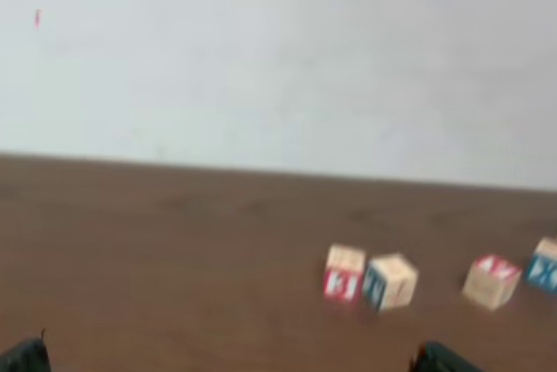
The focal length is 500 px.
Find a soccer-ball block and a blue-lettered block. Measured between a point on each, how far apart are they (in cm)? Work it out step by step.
Soccer-ball block: pixel (391, 273), depth ≈ 40.0 cm
Blue-lettered block: pixel (548, 267), depth ≈ 44.5 cm
Offset across the image ≈ 15.6 cm
Depth offset = 44.5 - 40.0 = 4.5 cm
Distance = sqrt(offset across the image^2 + depth offset^2) = sqrt(15.6^2 + 4.5^2) = 16.2 cm
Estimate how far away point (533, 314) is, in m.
0.418
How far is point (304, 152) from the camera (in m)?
0.625
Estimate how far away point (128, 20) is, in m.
0.550
